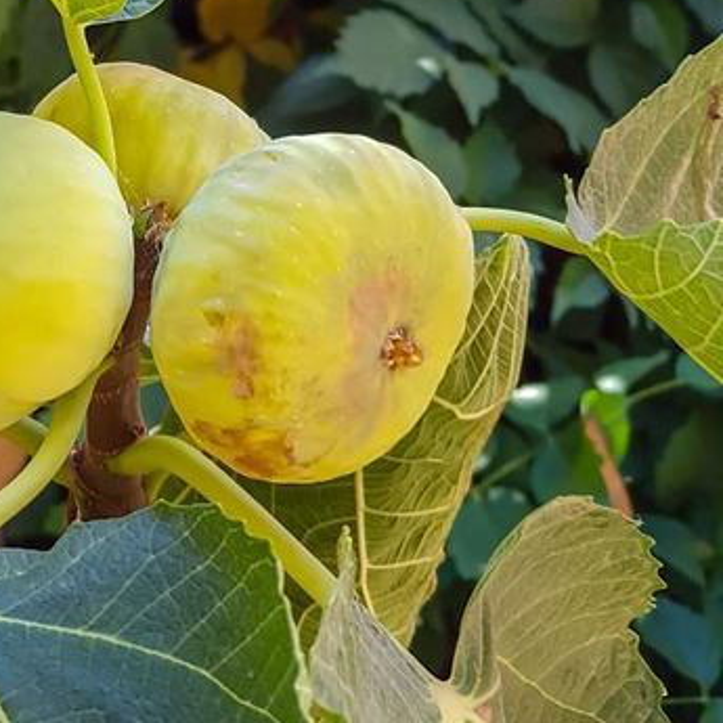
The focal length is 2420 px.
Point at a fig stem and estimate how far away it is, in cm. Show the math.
Pixel: (118, 395)
Edge pixels: (97, 516), (151, 210)
Span in pixels = √((151 - 97)² + (516 - 210)²) = 311 px
Actual span ≈ 4.8 cm
Depth = focal length × actual span / span in pixels = 2420 × 4.8 / 311 = 37.4 cm
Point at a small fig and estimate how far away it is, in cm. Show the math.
Pixel: (309, 304)
Edge pixels: (229, 464), (388, 145)
Span in pixels = √((388 - 229)² + (464 - 145)²) = 356 px
Actual span ≈ 5.0 cm
Depth = focal length × actual span / span in pixels = 2420 × 5.0 / 356 = 34.0 cm
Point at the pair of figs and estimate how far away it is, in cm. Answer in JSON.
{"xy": [233, 277], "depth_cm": 33.2}
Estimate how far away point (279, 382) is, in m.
0.333
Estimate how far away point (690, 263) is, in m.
0.350
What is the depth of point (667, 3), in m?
0.924
